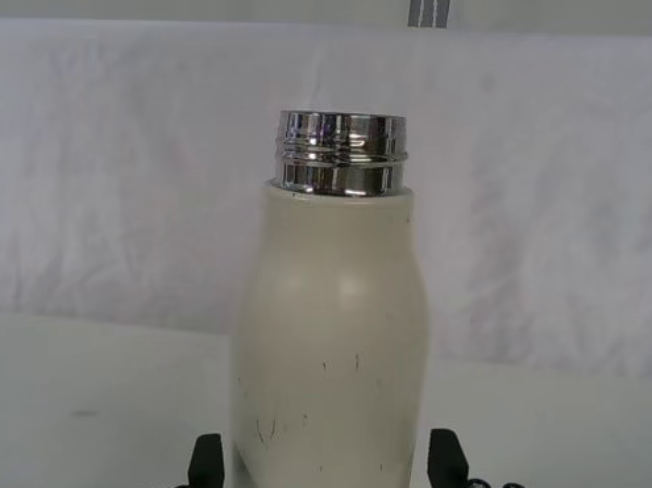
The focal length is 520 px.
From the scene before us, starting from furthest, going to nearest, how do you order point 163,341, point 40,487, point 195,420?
point 163,341, point 195,420, point 40,487

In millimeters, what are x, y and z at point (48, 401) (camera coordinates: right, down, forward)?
(-218, 124, 390)

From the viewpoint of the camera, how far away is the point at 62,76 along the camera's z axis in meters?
0.55

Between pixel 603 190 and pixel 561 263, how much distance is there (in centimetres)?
8.1

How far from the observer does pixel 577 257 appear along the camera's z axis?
0.54 metres

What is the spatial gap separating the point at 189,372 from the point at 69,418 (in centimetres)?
10.6

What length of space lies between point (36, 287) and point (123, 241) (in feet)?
0.44

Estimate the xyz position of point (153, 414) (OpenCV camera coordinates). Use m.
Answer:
(-0.131, 0.130, 0.381)

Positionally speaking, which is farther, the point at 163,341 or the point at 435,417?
the point at 163,341

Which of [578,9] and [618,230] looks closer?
[618,230]

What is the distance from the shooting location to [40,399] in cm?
39.1

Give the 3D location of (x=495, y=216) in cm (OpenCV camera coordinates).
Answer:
(17.2, -2.7, 53.6)

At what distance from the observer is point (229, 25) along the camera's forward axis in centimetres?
52.8

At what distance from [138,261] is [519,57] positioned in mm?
449

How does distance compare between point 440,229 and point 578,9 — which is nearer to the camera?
point 440,229

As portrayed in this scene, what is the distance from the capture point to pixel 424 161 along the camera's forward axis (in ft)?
1.74

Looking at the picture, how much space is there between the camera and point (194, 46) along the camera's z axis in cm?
52.8

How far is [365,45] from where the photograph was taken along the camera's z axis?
1.686 feet

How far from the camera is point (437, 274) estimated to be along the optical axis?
1.823ft

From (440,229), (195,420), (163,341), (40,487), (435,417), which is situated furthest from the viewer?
(440,229)

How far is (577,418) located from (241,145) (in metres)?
0.40

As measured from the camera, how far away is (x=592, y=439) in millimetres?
381
